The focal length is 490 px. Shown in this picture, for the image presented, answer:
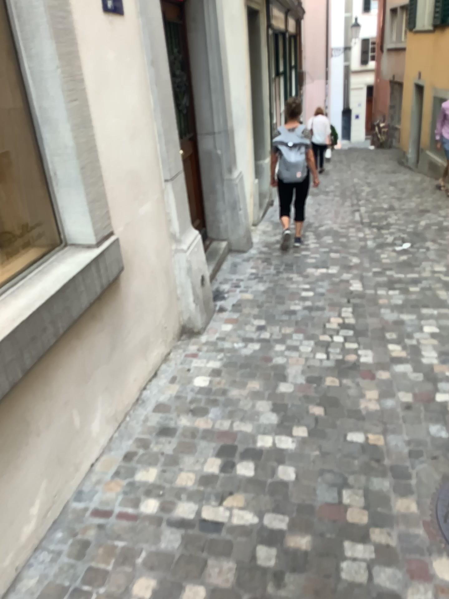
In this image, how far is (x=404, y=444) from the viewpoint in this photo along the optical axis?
2275 mm

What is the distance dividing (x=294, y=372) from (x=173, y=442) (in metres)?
0.92

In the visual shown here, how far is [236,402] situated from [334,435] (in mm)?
558

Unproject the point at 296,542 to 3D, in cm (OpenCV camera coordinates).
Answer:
(27, 90, 177)

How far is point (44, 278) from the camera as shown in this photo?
1.91 metres

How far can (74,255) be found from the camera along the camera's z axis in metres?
2.13

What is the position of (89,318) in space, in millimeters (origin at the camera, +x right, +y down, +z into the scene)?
(-592, 111, 2146)

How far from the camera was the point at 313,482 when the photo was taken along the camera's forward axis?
6.76 ft

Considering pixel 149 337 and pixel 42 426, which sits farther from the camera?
pixel 149 337

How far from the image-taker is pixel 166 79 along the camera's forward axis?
315cm

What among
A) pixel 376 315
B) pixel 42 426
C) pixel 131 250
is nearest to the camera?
pixel 42 426

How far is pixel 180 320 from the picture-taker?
3461 millimetres

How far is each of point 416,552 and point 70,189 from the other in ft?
6.48

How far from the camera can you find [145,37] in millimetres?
2734

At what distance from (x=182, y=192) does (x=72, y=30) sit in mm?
1483

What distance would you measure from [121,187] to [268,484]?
62.4 inches

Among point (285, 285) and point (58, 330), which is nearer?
point (58, 330)

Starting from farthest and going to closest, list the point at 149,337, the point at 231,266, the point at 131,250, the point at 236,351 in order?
the point at 231,266, the point at 236,351, the point at 149,337, the point at 131,250

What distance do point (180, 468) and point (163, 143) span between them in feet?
6.44

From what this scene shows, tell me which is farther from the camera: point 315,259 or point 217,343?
point 315,259

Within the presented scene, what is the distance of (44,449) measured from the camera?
183 centimetres

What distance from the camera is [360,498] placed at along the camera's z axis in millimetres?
1969

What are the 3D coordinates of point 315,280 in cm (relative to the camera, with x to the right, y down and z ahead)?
(83, -11, 438)
